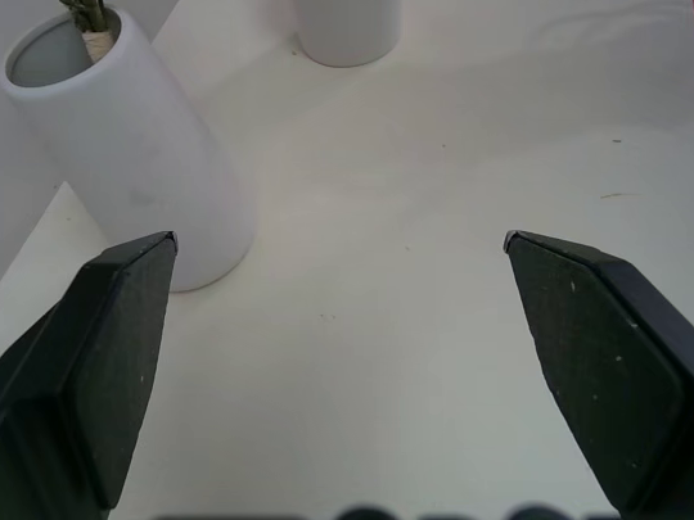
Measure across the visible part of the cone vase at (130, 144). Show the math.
Real size ~ 14.9 cm
Edge pixels: (47, 23), (220, 276)
Size in pixels = sqrt((220 - 47)**2 + (276 - 23)**2) = 306 px
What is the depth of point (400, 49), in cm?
36.5
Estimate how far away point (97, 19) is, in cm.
20.2
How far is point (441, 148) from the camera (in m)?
0.306
